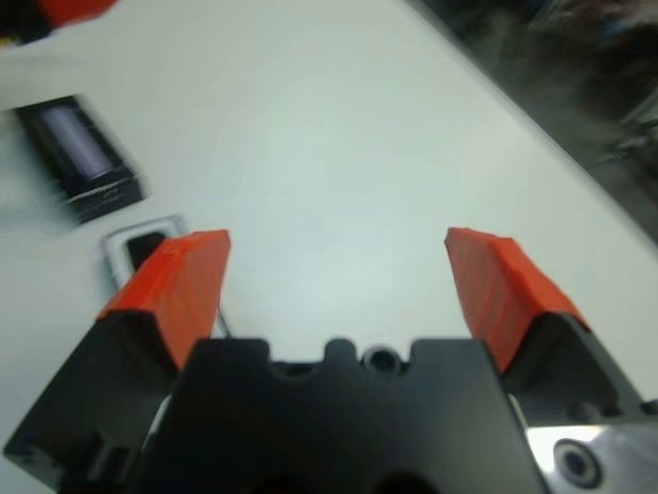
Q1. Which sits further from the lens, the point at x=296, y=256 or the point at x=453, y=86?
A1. the point at x=453, y=86

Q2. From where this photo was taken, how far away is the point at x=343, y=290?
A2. about 260 millimeters

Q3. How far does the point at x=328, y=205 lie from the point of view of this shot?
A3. about 308 millimeters

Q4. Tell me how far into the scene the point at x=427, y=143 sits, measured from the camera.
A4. about 407 millimeters

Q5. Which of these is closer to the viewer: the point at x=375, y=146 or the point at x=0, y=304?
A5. the point at x=0, y=304

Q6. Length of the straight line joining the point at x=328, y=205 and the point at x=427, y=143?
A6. about 184 millimeters

